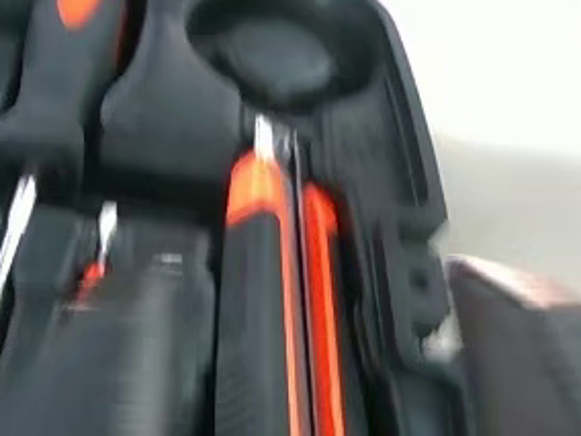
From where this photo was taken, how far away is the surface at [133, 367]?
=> 7.4 cm
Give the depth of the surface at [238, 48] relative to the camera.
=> 22.7 cm
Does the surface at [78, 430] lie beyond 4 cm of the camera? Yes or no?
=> yes
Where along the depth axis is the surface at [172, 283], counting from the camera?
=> 9.5 cm
